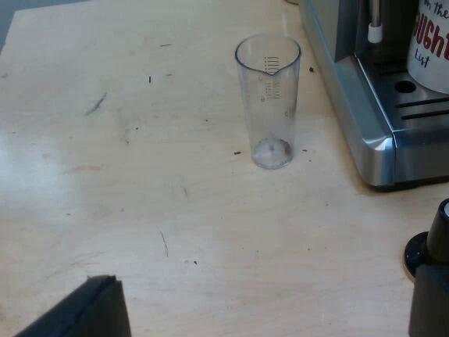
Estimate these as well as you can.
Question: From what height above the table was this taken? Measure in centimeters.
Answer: Around 32.1 centimeters.

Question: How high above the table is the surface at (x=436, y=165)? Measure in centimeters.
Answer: Around 2.8 centimeters.

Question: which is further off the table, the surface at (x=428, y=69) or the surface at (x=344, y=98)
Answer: The surface at (x=428, y=69).

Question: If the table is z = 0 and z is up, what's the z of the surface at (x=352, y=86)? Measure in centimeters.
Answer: Around 4.9 centimeters.

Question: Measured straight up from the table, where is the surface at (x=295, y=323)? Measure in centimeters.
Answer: Around 0.0 centimeters.

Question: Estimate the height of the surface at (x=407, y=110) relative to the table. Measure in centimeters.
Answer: Around 5.4 centimeters.

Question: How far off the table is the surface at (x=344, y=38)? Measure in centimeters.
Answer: Around 7.2 centimeters.

